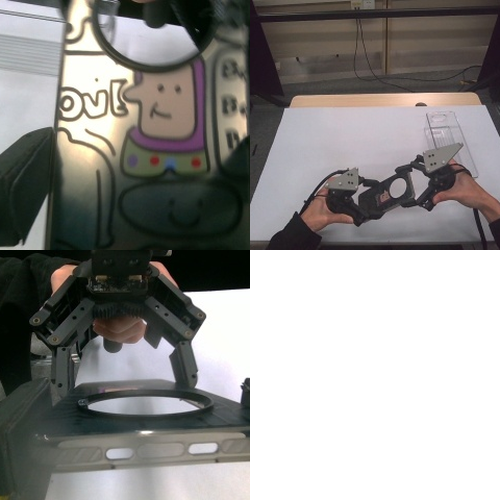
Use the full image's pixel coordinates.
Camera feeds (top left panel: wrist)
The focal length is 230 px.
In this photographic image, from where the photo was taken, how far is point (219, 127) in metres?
0.081

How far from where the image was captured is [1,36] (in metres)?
0.346

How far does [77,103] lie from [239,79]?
6.1 cm

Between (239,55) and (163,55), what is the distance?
0.296m

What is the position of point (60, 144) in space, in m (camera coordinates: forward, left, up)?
(0.083, 0.024, -0.007)

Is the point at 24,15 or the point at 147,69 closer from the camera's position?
the point at 147,69

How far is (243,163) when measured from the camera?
8.0 cm

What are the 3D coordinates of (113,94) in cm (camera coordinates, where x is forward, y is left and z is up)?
(8.5, 0.4, 1.1)

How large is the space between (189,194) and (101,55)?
0.060m

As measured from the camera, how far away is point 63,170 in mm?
81

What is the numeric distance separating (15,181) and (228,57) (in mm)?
83

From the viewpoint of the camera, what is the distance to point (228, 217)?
0.248 feet

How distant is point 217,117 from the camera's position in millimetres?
82

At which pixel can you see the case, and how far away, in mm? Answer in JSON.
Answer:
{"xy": [150, 156], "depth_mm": 80}

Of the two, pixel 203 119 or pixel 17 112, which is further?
pixel 17 112

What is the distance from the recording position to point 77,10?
8.9 centimetres

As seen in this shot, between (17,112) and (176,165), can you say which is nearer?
(176,165)

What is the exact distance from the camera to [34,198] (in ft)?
0.236
